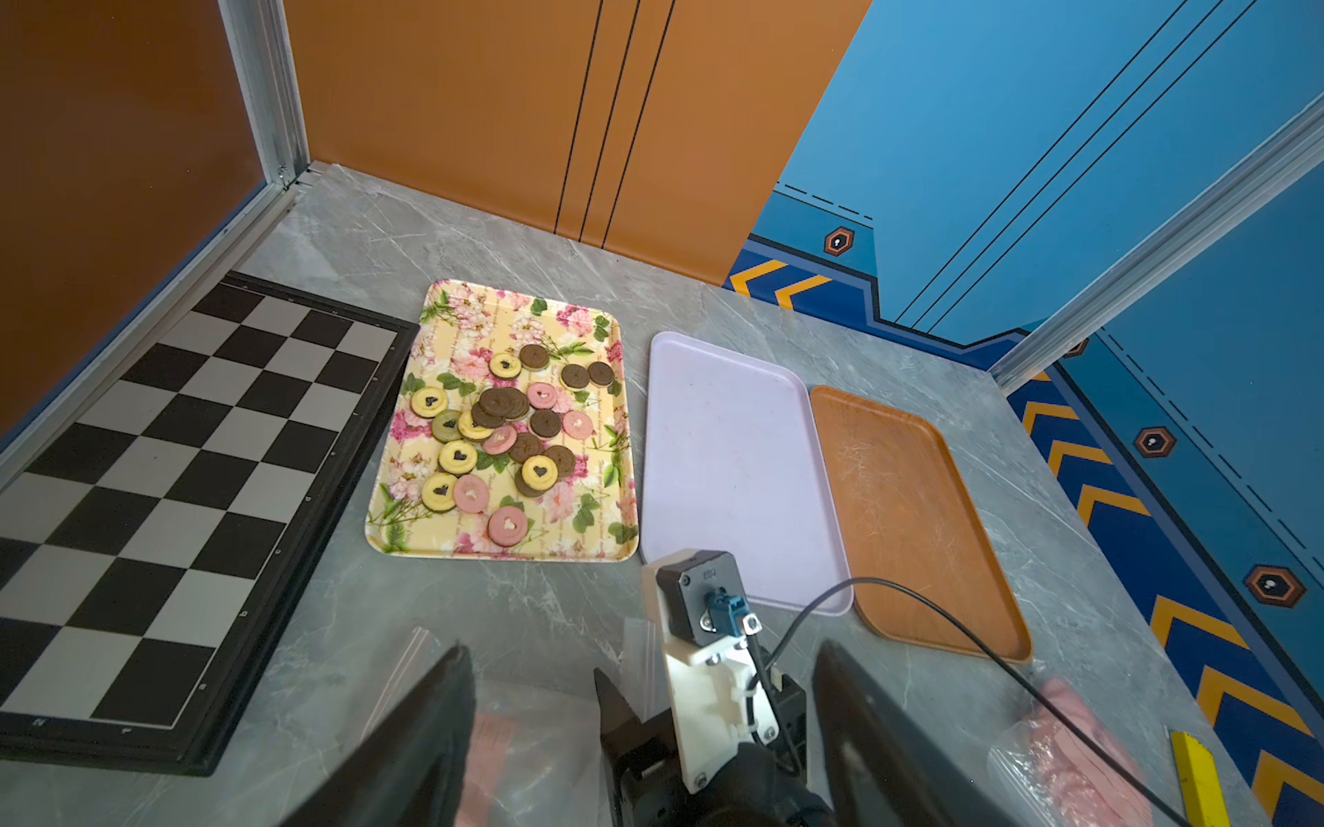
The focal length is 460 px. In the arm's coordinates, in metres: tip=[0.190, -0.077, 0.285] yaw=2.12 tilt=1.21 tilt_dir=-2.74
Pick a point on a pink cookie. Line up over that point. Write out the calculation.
Pink cookie: at (507, 526)
Going straight down, the gripper lands at: (493, 777)
Error right in the picture ≈ -0.022 m (as if seen from straight overhead; perspective puts the point's pixel right of the landing spot)
Error up in the picture ≈ 0.152 m
Picture right, in the arm's axes = (cos(yaw), sin(yaw)) = (cos(2.12), sin(2.12)) = (-0.522, 0.853)
Picture up, in the arm's axes = (-sin(yaw), cos(yaw)) = (-0.853, -0.522)
Move = error right × picture right + error up × picture up = -0.022 × (-0.522, 0.853) + 0.152 × (-0.853, -0.522) = (-0.118, -0.098) m
Target = tip + move = (0.190, -0.077) + (-0.118, -0.098) = (0.072, -0.175) m
Length of the move = √((-0.118)² + (-0.098)²) = 0.153 m
Lined up before the move (within 0.02 m)? 0.153 ≥ 0.02, so no
